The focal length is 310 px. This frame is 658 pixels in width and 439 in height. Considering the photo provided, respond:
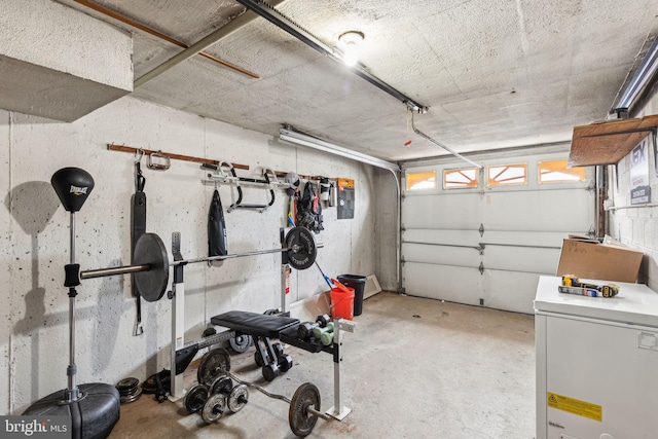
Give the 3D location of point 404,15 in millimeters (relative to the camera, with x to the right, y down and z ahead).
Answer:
(362, -974, 1478)

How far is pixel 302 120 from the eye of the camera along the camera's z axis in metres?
3.17

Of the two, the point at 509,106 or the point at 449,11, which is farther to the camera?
the point at 509,106

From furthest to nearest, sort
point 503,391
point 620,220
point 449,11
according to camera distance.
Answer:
point 620,220 → point 503,391 → point 449,11

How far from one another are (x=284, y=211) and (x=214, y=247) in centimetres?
109

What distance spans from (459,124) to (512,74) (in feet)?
3.98

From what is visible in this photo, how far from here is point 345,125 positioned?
336 centimetres

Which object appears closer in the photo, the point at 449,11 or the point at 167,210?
the point at 449,11

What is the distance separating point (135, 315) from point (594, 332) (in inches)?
122

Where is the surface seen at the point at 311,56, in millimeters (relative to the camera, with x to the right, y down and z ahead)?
(-109, -991, 1872)

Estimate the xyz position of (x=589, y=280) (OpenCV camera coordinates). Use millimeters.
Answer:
(1825, 425, 2162)

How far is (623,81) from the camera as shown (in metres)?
2.22

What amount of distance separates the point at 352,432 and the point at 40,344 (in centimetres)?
217

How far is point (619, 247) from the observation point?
2.22 m

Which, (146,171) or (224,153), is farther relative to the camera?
(224,153)

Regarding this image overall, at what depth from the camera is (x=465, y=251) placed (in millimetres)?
5004

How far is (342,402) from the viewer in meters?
2.34

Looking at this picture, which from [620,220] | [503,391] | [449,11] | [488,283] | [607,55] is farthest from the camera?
[488,283]

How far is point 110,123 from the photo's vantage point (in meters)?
2.42

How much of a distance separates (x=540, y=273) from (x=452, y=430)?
10.5 feet

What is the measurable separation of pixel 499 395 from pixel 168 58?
11.2 ft

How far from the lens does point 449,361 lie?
3029 millimetres

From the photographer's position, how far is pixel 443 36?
1.66 meters
